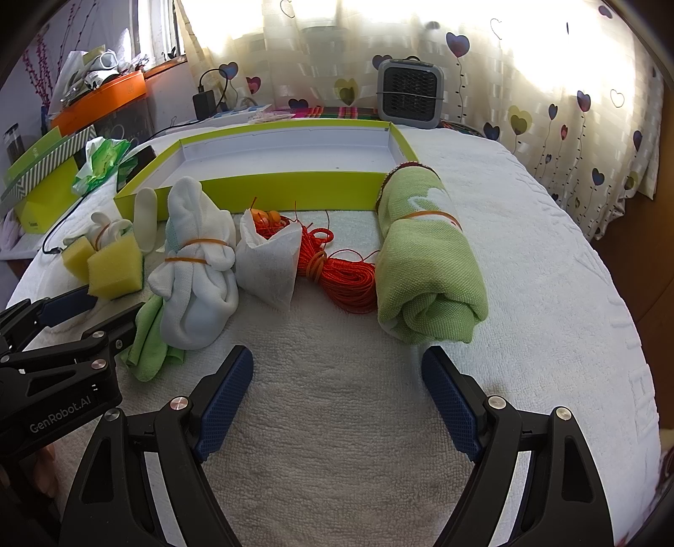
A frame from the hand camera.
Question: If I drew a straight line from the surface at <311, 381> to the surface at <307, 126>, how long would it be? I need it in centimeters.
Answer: 27.7 cm

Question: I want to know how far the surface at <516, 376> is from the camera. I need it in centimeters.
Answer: 10.4 cm

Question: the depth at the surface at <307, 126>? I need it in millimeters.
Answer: 265 mm

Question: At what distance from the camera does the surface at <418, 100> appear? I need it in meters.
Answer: 0.350 m

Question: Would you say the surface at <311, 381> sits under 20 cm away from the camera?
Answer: yes

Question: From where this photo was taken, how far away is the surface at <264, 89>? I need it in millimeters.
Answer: 474 mm

